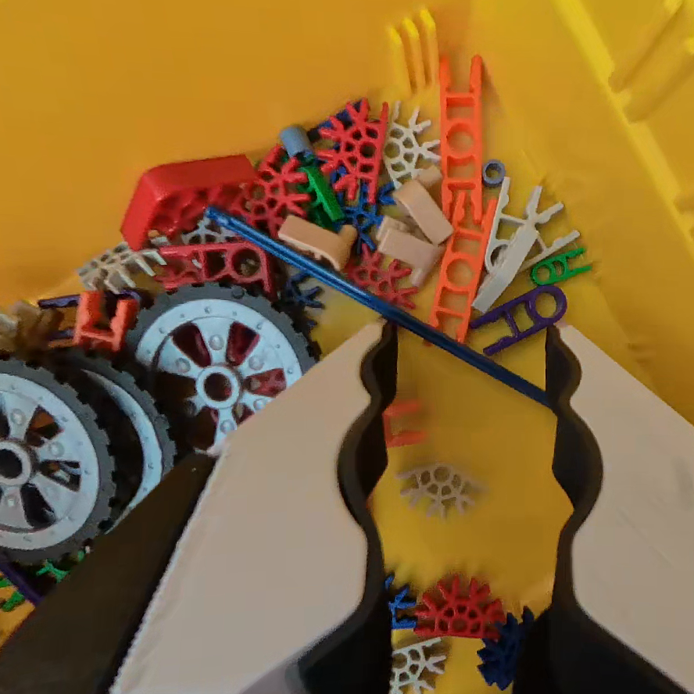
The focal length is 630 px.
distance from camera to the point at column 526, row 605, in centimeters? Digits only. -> 14.9
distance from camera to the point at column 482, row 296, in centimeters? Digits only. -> 14.5
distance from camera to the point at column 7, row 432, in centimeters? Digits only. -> 14.9
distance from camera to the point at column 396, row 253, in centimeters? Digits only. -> 14.5
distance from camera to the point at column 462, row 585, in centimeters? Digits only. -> 15.1
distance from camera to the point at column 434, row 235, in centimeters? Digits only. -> 14.4
